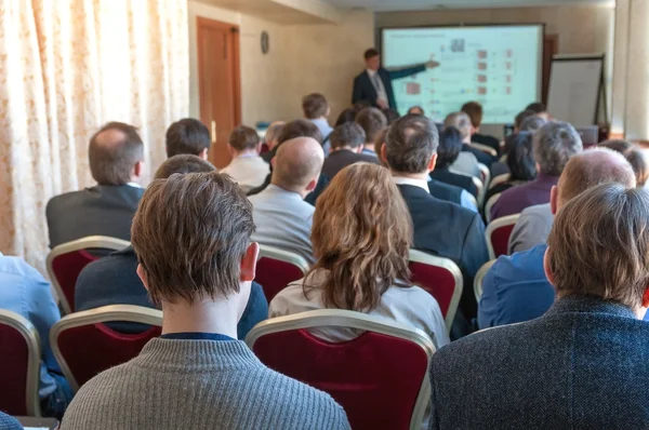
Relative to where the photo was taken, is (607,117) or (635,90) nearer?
(635,90)

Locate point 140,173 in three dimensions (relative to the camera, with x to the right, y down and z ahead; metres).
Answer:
(-0.88, -0.20, 3.63)

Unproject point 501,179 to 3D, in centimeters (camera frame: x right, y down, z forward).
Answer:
(119, -24, 511)

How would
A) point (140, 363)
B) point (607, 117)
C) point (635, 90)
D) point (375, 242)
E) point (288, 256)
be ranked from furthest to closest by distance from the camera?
point (607, 117)
point (635, 90)
point (288, 256)
point (375, 242)
point (140, 363)

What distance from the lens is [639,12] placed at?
827 cm

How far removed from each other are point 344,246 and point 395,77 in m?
9.57

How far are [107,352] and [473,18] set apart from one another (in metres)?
10.4

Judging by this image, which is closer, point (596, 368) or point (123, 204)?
point (596, 368)

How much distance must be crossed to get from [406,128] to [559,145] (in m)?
0.77

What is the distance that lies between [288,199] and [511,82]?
8.76 metres

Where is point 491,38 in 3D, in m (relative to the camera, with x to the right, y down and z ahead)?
(2.47, -2.61, 11.21)

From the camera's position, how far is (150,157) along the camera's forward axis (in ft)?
19.7

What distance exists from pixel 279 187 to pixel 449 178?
1.65 m

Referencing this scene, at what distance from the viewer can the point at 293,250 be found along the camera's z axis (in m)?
3.15

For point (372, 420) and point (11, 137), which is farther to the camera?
point (11, 137)

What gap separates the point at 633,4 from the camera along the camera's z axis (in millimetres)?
8328

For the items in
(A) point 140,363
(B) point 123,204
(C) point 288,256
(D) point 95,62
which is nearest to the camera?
(A) point 140,363

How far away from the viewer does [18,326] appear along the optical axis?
6.59ft

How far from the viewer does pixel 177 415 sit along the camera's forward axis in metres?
1.14

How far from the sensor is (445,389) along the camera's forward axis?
4.44 ft

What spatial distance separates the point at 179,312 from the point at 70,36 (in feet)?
14.0

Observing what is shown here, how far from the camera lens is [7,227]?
4.49m

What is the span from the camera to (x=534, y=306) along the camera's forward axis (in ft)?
7.50
